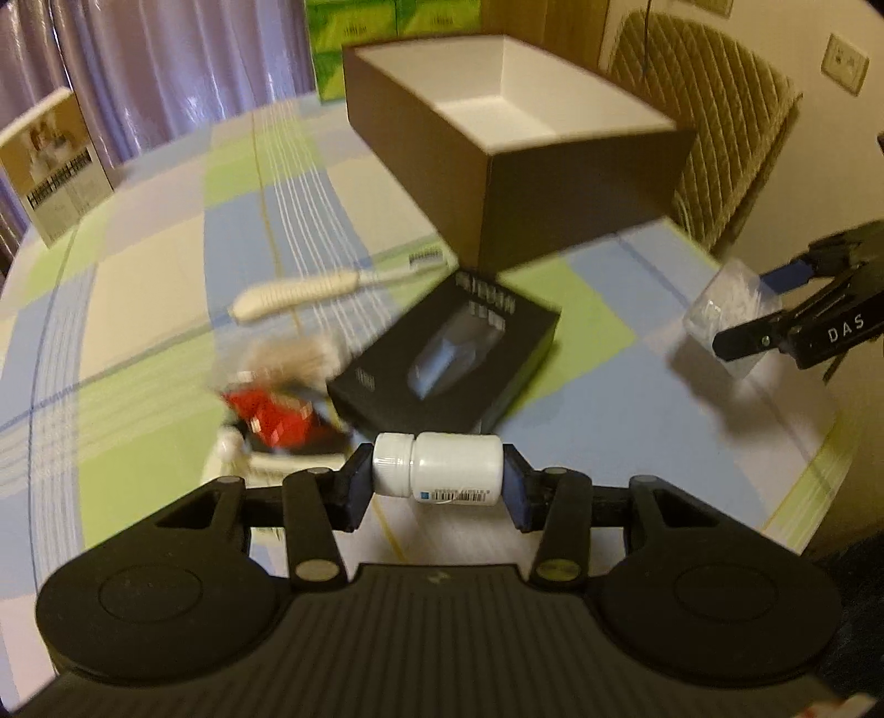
[request] How wide does the hand have to open to take the black shaver box at [456, 360], in centimetres?
[reply] 8
[request] Which lies at a shorter distance from the camera: the white pill bottle or the white toothbrush at [271, 297]?
[reply] white pill bottle
